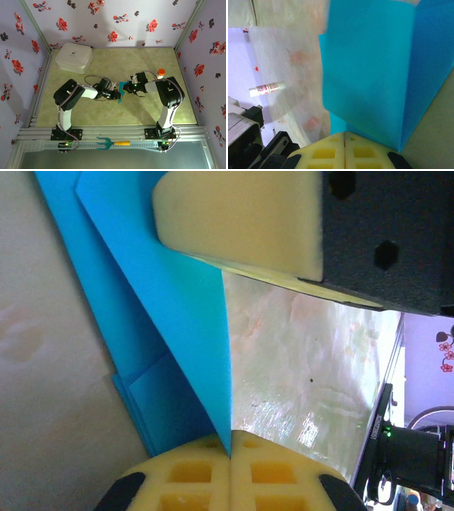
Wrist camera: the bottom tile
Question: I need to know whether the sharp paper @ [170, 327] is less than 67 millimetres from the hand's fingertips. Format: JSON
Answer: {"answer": true}

